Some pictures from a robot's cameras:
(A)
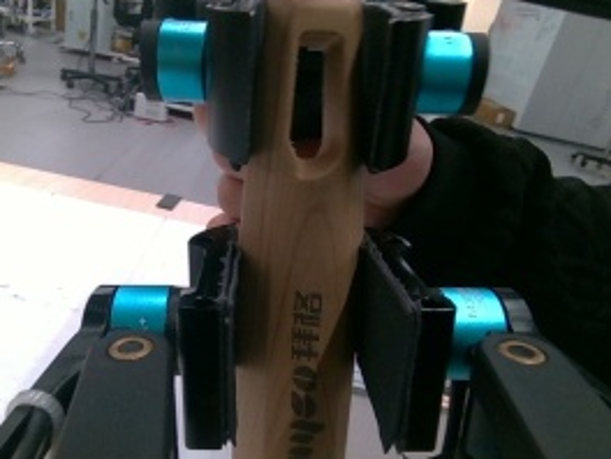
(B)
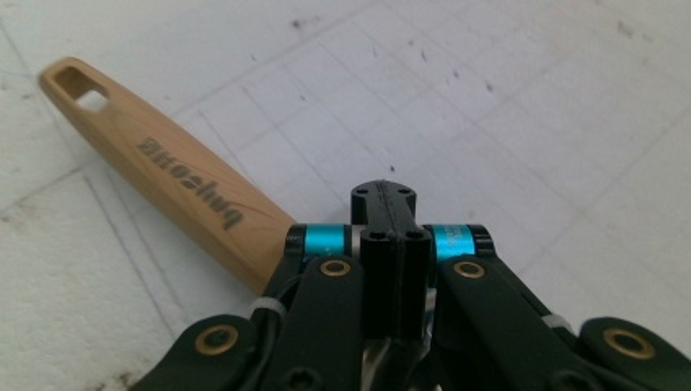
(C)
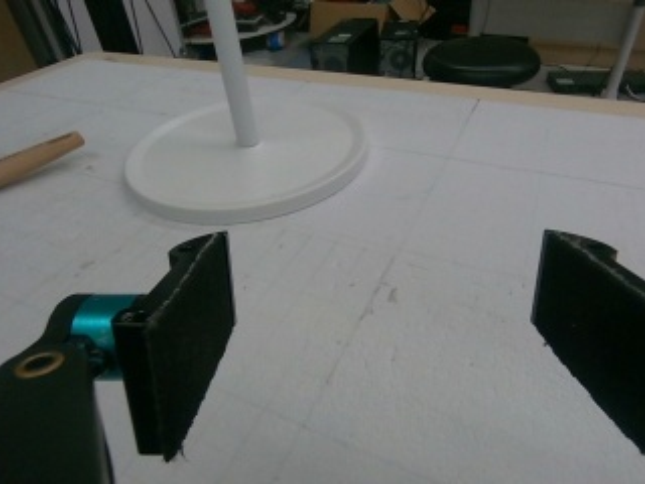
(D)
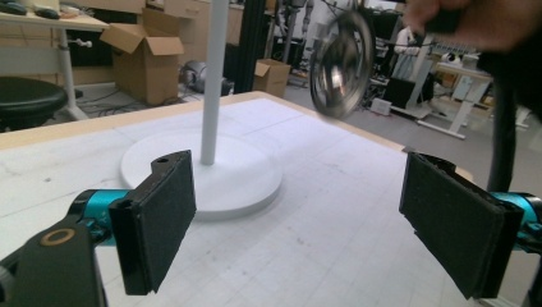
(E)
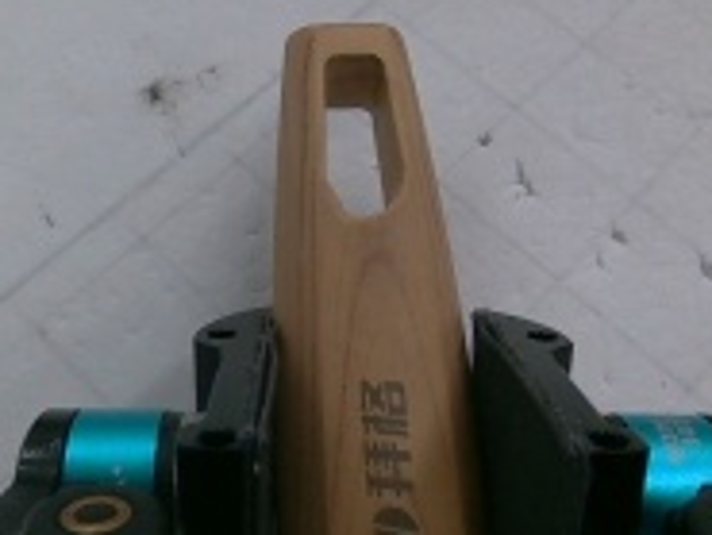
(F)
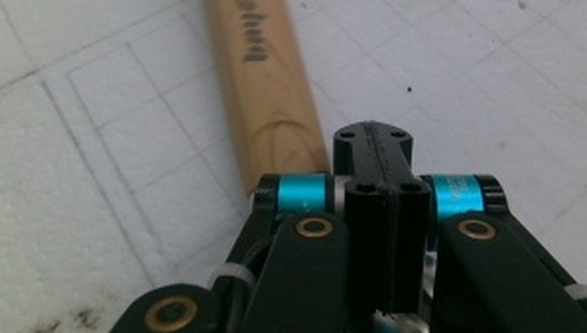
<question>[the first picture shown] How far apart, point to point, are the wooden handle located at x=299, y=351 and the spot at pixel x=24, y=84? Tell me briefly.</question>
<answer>roughly 4.01m</answer>
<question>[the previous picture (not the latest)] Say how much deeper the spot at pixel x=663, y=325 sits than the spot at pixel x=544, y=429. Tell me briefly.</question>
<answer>0.06m farther.</answer>
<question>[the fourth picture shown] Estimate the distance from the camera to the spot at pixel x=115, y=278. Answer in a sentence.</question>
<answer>That's 0.22m.</answer>
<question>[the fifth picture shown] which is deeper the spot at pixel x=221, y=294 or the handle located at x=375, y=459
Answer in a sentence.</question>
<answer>The spot at pixel x=221, y=294 is the farther one.</answer>
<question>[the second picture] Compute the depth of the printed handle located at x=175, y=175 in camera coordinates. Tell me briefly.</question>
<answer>Maybe 0.11m.</answer>
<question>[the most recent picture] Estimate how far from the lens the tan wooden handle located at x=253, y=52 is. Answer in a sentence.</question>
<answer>It's roughly 0.12m from the lens.</answer>
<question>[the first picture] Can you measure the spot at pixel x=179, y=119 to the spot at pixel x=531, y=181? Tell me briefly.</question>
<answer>3.50m</answer>
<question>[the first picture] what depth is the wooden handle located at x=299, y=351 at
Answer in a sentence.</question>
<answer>It's 0.09m away.</answer>
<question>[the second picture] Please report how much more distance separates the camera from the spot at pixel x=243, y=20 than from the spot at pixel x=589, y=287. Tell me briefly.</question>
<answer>0.06m more distance.</answer>
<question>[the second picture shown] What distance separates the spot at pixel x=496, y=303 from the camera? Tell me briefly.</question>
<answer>Maybe 0.06m.</answer>
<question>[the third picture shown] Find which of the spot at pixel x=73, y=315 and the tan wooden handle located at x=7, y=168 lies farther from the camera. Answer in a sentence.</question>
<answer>My answer is the tan wooden handle located at x=7, y=168.</answer>
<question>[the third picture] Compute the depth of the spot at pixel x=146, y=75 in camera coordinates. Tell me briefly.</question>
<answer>Maybe 0.59m.</answer>
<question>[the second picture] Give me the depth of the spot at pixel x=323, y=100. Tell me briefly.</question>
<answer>Depth: 0.14m.</answer>
